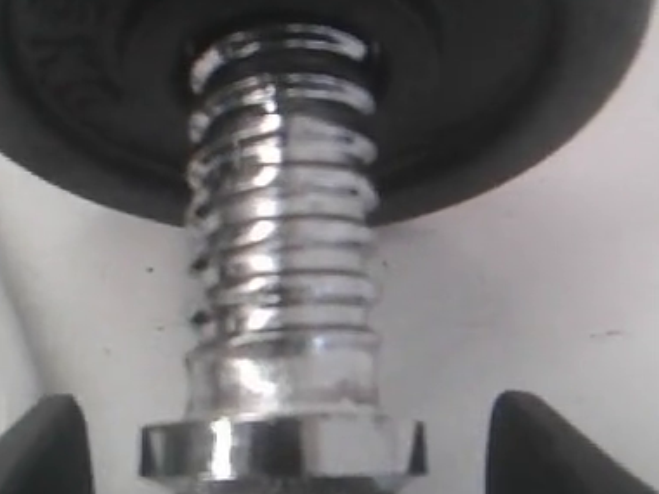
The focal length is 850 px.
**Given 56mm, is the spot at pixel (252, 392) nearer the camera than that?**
no

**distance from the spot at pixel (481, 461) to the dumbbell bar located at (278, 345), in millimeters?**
about 68mm

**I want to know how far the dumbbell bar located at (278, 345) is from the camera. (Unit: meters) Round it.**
about 0.09m

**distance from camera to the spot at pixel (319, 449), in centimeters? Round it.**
about 9cm

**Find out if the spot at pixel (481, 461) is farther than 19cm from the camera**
no

